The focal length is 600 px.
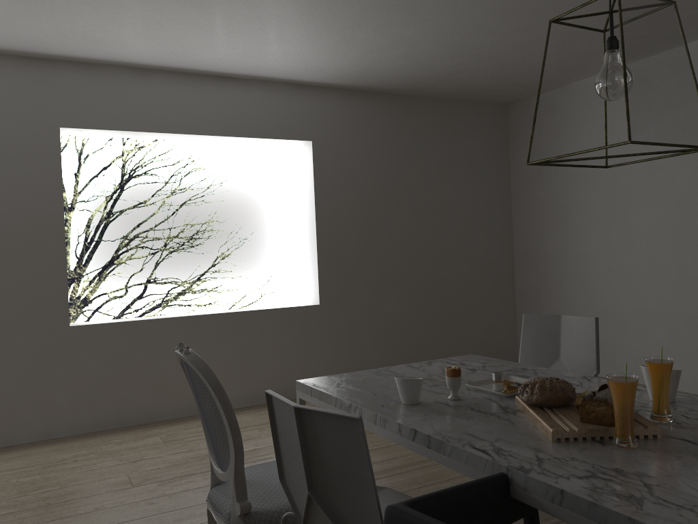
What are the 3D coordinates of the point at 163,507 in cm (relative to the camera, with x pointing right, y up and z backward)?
(-80, -106, -262)

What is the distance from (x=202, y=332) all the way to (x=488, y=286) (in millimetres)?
2608

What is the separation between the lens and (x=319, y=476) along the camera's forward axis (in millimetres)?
1300

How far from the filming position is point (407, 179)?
5059 millimetres

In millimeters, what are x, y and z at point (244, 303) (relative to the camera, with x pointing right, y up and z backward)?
(-832, -333, -4804)

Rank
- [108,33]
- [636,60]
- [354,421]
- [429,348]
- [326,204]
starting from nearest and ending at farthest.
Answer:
[354,421] < [636,60] < [108,33] < [326,204] < [429,348]

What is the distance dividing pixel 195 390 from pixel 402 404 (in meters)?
0.63

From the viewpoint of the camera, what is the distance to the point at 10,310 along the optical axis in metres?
3.68

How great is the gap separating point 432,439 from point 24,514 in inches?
80.2

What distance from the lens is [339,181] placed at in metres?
4.76

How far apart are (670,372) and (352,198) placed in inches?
135

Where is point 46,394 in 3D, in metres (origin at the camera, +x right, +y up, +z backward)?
(-1.89, -0.83, -3.77)

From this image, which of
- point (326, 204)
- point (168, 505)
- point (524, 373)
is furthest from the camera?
point (326, 204)

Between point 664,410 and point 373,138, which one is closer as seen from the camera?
point 664,410

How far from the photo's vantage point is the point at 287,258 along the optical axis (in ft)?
16.3

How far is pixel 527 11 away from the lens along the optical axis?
338 centimetres

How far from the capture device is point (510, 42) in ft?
12.8

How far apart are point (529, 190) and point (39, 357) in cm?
408

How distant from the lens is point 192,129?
422cm

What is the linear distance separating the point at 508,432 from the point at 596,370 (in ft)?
4.01

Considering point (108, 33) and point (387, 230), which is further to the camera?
point (387, 230)

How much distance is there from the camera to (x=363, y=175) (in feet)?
16.0

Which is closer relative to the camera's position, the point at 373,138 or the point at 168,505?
the point at 168,505
